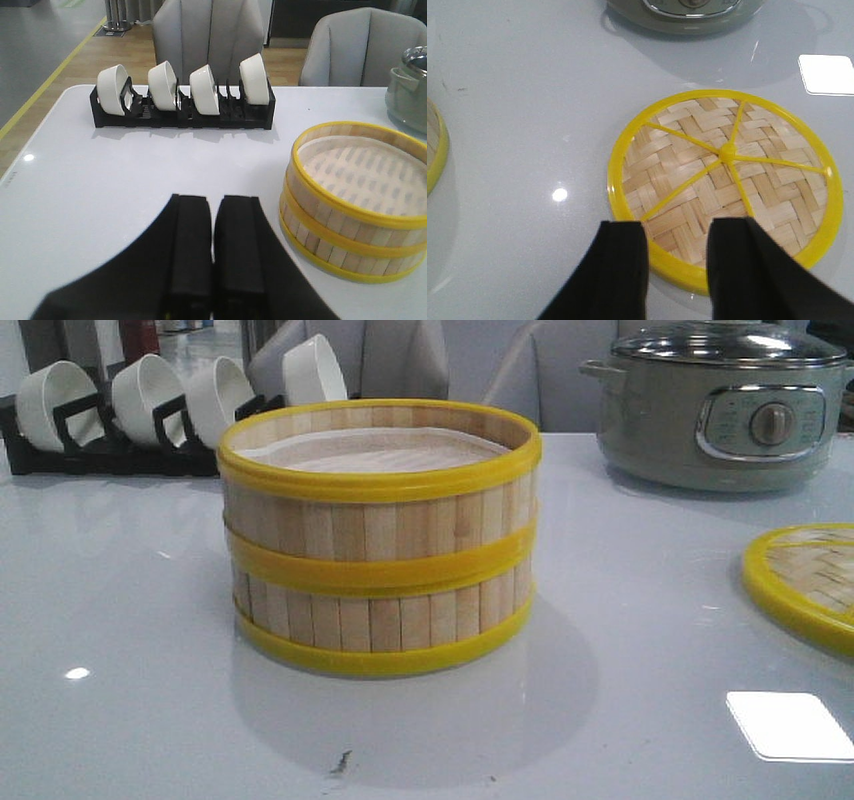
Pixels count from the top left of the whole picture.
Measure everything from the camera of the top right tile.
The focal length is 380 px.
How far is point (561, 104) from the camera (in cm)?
43.2
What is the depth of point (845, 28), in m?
0.543
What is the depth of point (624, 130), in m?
0.387
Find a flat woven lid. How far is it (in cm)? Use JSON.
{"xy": [725, 185], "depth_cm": 33.1}
